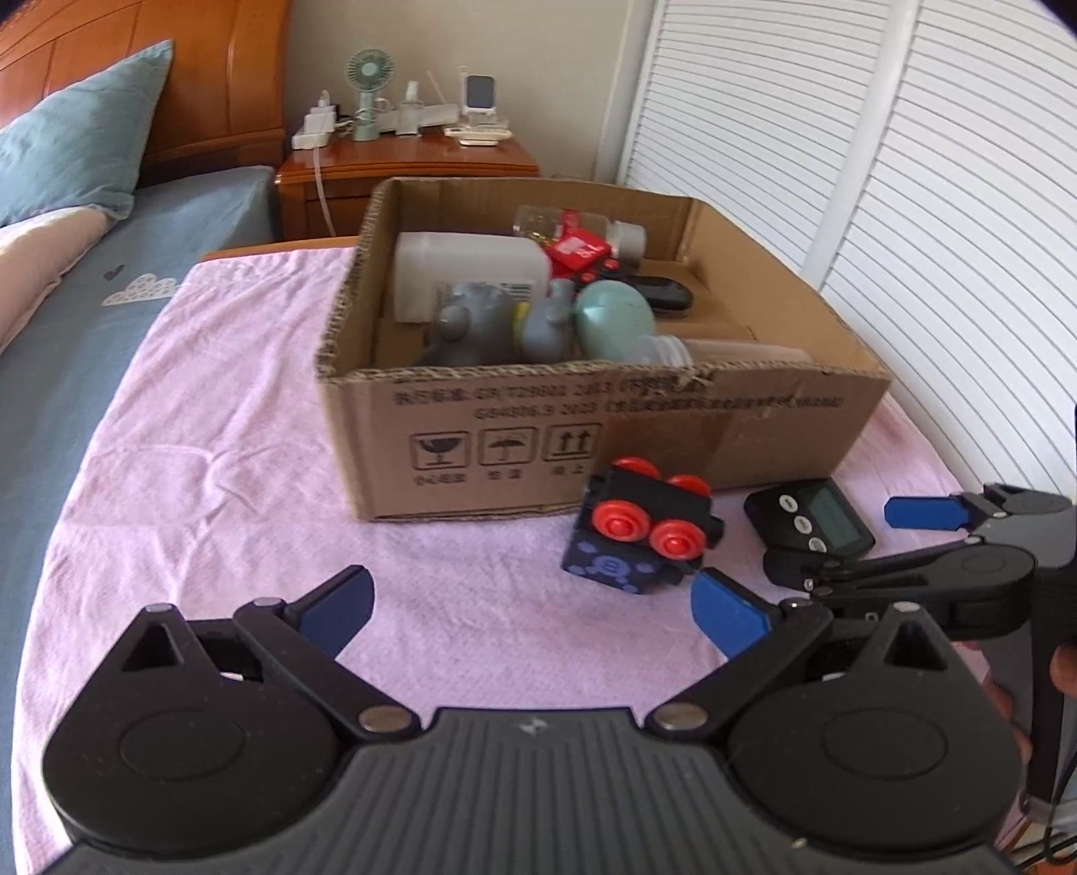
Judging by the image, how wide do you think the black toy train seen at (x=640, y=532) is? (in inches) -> ~1.9 in
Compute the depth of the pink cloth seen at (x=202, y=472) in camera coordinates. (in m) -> ~0.205 m
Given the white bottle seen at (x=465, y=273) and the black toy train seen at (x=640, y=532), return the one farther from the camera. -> The white bottle
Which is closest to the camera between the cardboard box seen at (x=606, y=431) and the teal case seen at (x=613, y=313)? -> The cardboard box
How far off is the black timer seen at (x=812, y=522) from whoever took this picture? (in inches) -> ~8.7 in
